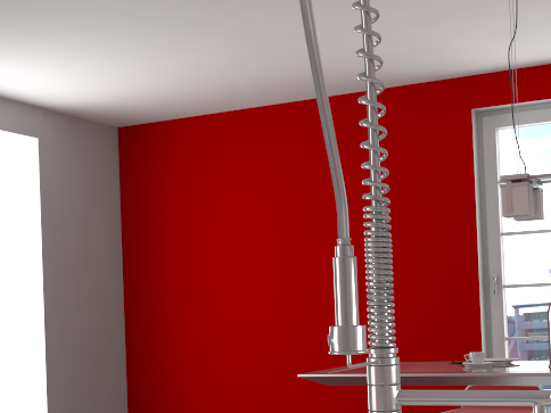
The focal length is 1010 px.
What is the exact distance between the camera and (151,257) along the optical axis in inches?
274

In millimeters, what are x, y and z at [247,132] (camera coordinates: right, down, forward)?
(-186, -484, 6718)

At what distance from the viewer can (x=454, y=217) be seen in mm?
6080

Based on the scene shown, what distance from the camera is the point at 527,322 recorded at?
19.6ft

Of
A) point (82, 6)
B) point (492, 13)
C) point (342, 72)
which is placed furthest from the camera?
point (342, 72)

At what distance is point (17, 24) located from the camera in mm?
4618

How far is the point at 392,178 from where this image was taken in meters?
6.27

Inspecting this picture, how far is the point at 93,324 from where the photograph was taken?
6.68m

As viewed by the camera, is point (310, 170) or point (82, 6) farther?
point (310, 170)

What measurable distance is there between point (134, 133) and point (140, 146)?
10cm

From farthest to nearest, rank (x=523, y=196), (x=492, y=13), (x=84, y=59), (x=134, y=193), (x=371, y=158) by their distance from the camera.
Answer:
(x=134, y=193), (x=84, y=59), (x=492, y=13), (x=523, y=196), (x=371, y=158)

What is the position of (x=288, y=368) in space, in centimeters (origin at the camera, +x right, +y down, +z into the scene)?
(9, 104, 646)

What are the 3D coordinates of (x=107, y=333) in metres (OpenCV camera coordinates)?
(-1.15, 0.87, 6.82)

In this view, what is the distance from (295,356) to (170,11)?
2689 mm

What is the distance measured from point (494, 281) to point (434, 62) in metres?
1.33

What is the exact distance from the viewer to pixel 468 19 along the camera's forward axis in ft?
16.2

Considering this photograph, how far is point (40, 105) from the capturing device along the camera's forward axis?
632 cm

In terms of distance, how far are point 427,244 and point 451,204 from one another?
275mm

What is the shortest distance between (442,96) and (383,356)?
507cm

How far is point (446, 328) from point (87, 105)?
8.59 feet

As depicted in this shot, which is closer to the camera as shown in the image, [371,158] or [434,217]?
[371,158]

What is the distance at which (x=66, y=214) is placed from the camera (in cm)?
652

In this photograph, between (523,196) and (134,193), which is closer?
(523,196)
